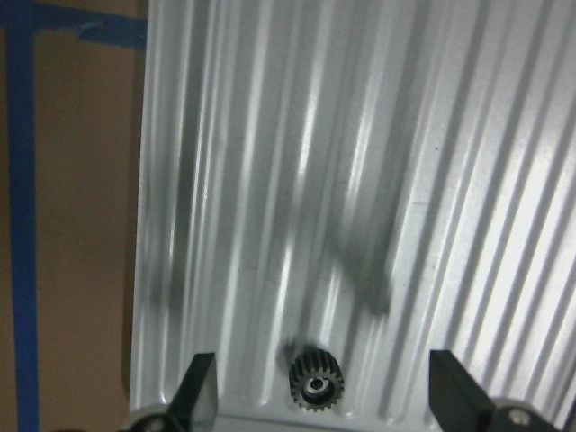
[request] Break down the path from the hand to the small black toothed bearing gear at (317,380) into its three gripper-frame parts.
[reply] left 0.1 cm / down 1.1 cm / forward 1.1 cm
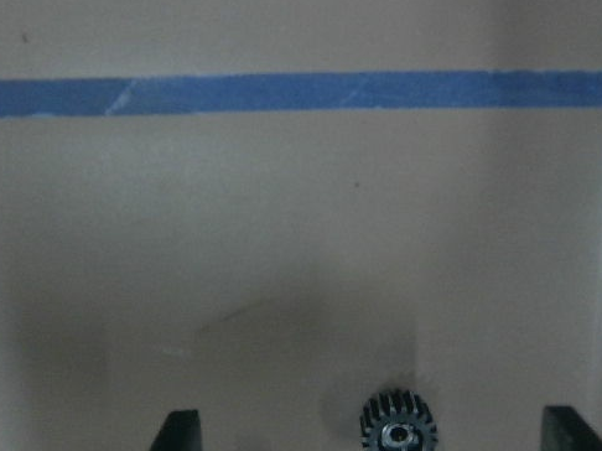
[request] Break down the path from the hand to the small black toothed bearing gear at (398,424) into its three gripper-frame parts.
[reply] right 0.9 cm / down 0.4 cm / forward 0.7 cm
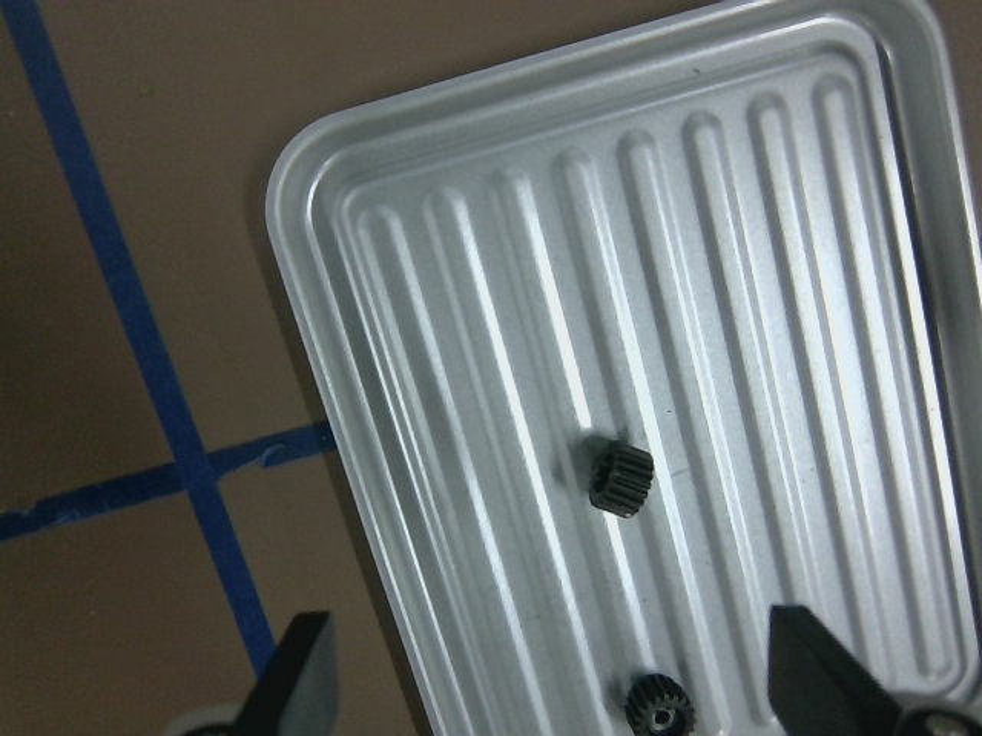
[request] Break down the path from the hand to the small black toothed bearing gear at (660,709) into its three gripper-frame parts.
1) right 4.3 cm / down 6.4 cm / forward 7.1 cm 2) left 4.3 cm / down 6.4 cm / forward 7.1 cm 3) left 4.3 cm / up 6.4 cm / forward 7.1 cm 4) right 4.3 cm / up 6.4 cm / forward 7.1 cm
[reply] 1
